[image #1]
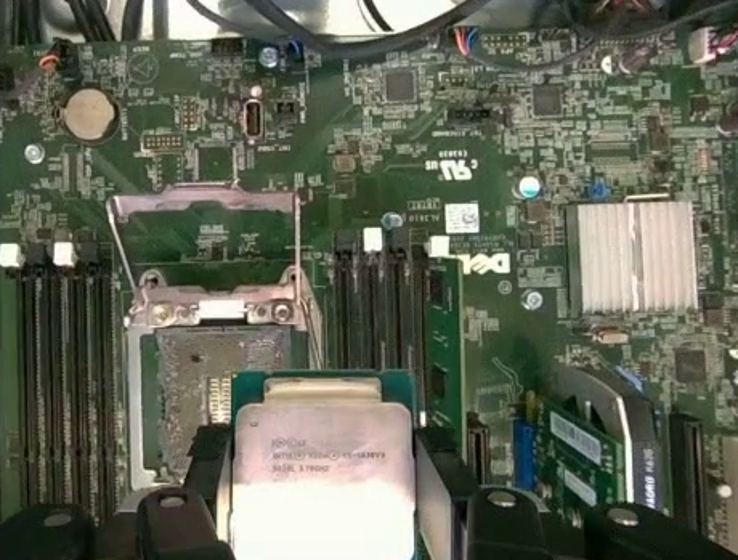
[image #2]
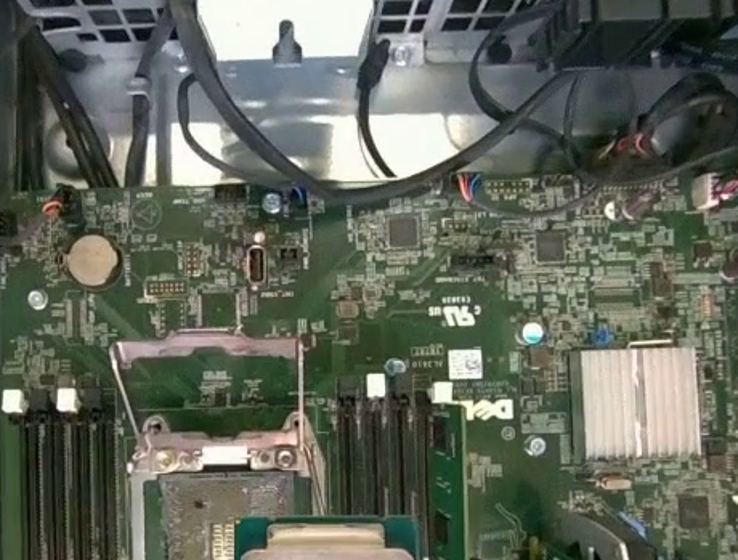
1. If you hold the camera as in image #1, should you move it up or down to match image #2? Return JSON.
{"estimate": "up"}
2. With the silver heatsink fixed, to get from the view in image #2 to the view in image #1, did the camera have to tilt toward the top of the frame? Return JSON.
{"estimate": "no"}
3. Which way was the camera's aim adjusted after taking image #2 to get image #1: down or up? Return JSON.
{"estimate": "down"}
